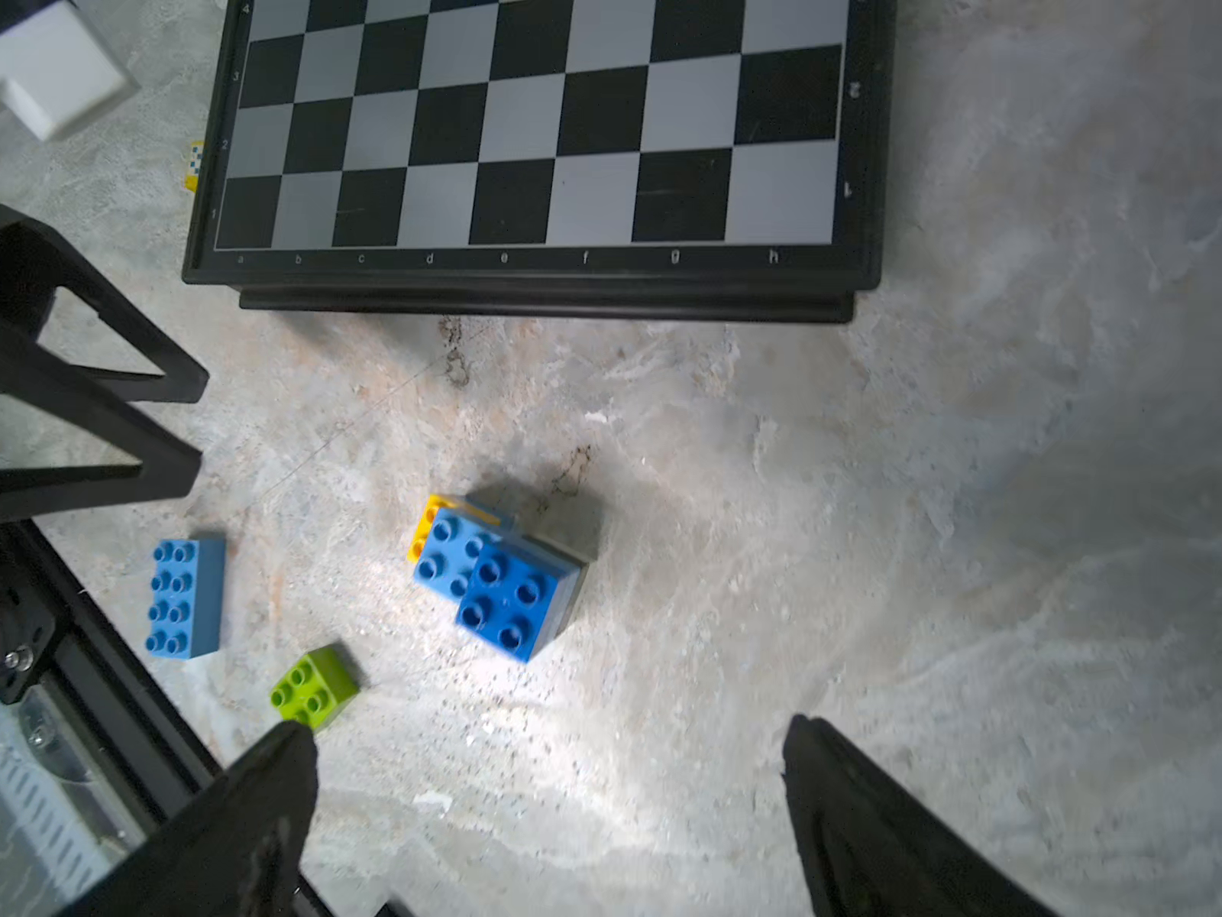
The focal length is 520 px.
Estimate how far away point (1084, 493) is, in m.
0.21
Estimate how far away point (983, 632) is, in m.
0.21
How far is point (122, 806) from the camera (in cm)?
32.1
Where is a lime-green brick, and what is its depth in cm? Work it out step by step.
Position in the image: (311, 692)
Opposite edges: (292, 668), (337, 712)
Size in the image = sqrt((337 - 292)**2 + (712 - 668)**2) = 63 px
Actual size ~ 3.4 cm
Depth = focal length * actual size / size in the image = 520 * 3.4 / 63 = 28.1 cm
